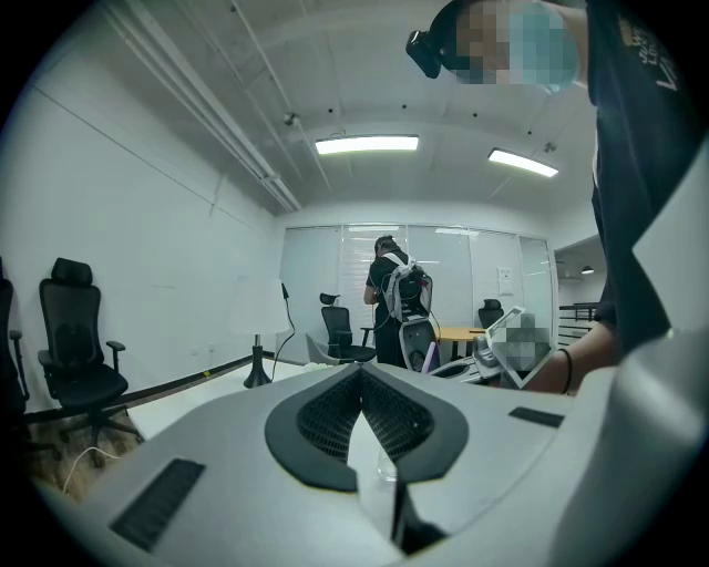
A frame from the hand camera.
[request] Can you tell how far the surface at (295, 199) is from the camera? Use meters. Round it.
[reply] 2.73 m
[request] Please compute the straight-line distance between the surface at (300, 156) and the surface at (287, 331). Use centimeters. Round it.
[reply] 324 cm
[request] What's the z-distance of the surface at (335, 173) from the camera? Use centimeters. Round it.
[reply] 308 cm
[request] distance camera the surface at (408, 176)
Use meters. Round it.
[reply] 2.85 m
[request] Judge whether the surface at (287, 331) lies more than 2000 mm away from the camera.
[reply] yep
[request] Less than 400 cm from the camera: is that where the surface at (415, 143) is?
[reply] yep
